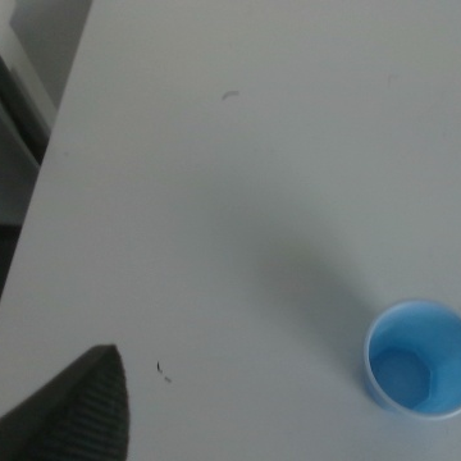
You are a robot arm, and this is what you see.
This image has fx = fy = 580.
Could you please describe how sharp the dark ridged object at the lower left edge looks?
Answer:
It looks blurry and out of focus.
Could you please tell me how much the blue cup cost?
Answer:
Sorry, the photo can't show that.
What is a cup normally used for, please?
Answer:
A cup is normally used for holding liquids, often for drinking.
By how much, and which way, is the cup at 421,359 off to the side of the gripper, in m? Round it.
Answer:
right 0.09
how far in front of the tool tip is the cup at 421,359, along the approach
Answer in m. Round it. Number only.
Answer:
0.25
